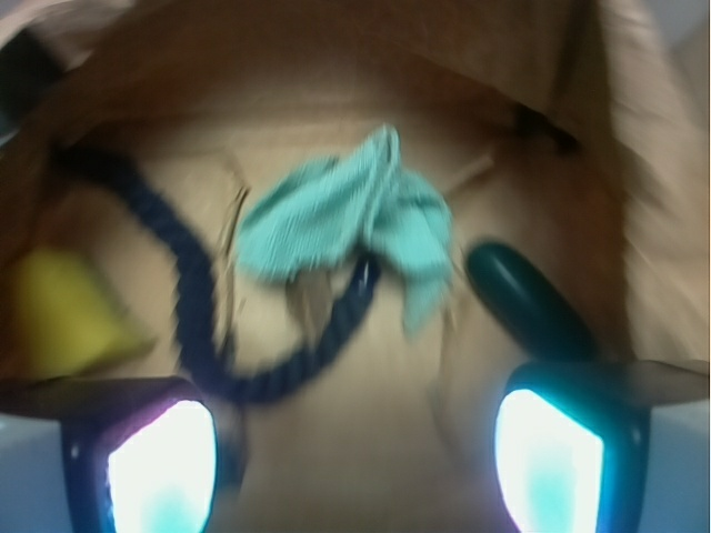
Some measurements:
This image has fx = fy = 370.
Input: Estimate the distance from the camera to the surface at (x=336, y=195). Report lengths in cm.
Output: Approx. 14.6 cm
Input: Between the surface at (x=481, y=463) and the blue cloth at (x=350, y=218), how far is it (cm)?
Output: Approx. 12.9 cm
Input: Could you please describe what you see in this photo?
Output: The view looks down into what appears to be a brown cardboard box holding a crumpled teal cloth, a dark navy rope-like item, a dark green rounded object and a yellow object on the left. Two gripper fingers with brightly glowing tips reach in from the bottom corners. The picture is somewhat blurry.
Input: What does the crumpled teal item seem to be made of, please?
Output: Soft woven fabric
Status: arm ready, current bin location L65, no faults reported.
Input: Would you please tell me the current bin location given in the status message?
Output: The current bin location is L65.
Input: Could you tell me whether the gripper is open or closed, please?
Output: The gripper is open.
